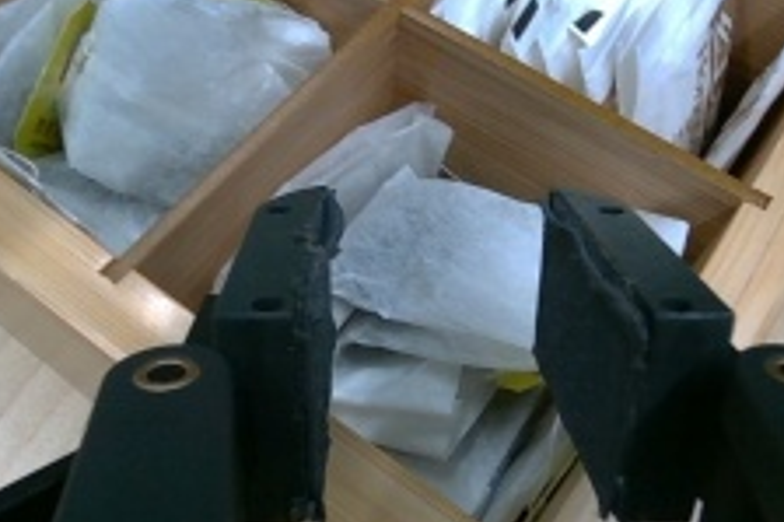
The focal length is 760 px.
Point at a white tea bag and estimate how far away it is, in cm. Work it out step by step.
Position in the image: (197, 57)
Edges: (75, 166), (246, 1)
Size in pixels = sqrt((246 - 75)^2 + (166 - 1)^2) = 238 px
Physical size: about 4.5 cm
Distance from the camera = focal length * physical size / size in pixels = 760 * 4.5 / 238 = 14.4 cm
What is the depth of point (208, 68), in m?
0.138
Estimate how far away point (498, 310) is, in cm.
12.1
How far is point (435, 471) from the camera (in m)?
0.122
